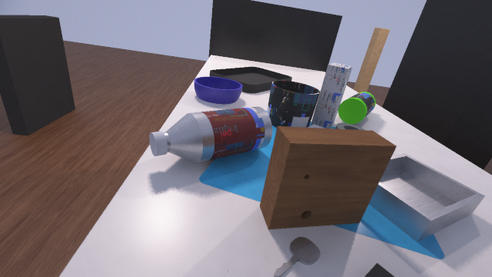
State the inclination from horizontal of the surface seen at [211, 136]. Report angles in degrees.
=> 63
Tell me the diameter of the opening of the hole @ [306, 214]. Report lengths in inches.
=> 0.5
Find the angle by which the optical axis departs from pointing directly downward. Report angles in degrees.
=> 64
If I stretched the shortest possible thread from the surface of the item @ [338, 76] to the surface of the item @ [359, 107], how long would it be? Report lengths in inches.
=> 1.3
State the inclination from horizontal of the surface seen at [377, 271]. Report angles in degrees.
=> 0
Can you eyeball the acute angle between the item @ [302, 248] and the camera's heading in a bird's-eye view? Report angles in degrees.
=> 45
